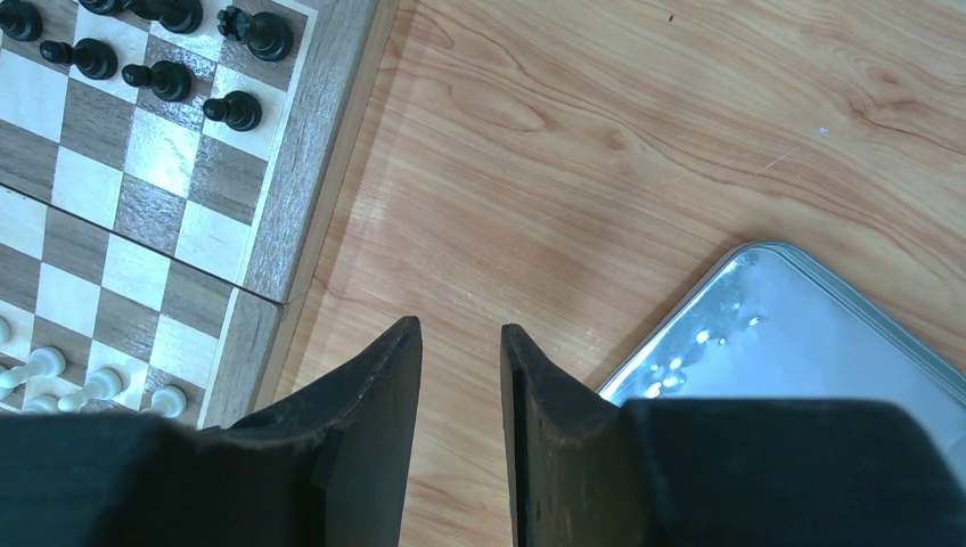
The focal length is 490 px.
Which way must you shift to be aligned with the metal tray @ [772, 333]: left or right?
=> right
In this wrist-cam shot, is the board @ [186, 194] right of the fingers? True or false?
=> False.
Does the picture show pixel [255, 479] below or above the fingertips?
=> Below.
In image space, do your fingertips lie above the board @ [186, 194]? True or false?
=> False.
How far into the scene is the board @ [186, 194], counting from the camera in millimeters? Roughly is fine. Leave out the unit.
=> 211
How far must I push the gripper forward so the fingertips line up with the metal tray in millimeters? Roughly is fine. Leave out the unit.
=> 38
